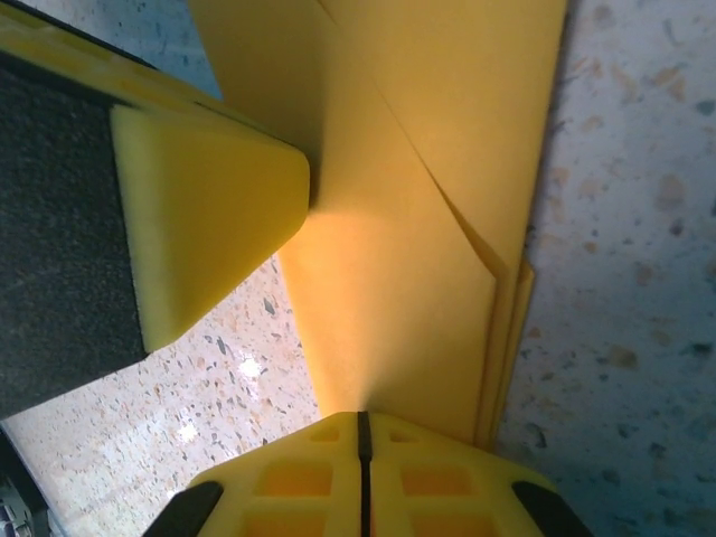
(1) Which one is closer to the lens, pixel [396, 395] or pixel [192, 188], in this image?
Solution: pixel [192, 188]
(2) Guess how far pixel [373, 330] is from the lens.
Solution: approximately 0.083 m
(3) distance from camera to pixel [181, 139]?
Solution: approximately 0.054 m
